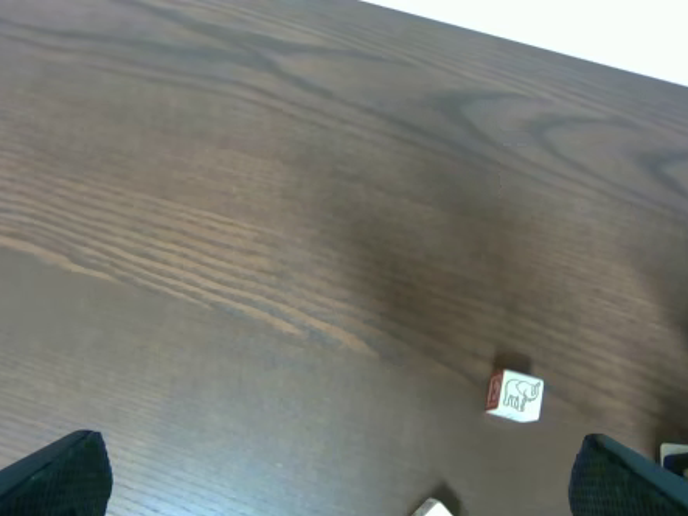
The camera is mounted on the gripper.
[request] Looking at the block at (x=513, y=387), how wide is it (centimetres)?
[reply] Width-wise, the block at (x=513, y=387) comes in at 3.7 centimetres.
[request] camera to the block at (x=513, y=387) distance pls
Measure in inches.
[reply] The depth of the block at (x=513, y=387) is 14.4 inches.
